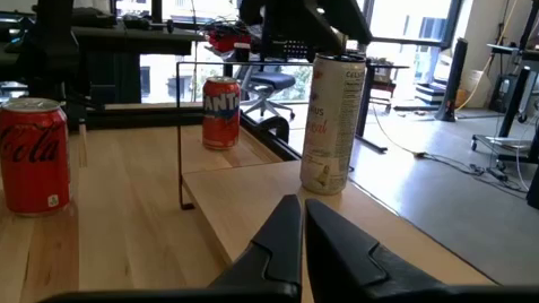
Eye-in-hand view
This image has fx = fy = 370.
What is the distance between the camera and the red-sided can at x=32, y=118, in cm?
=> 37.2
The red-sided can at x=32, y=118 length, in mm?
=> 127
